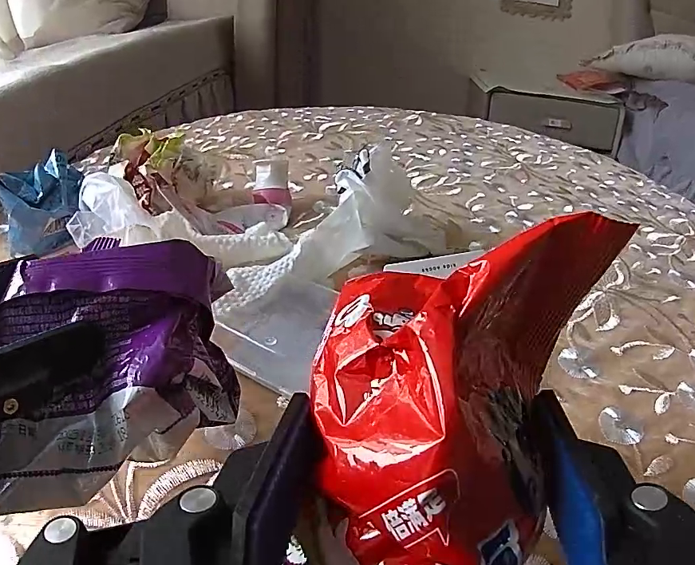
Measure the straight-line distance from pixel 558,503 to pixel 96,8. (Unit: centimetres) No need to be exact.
154 cm

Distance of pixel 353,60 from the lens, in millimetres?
1677 mm

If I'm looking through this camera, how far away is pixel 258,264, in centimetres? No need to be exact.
28 cm

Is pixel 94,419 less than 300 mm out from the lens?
yes

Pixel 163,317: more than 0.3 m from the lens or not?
no

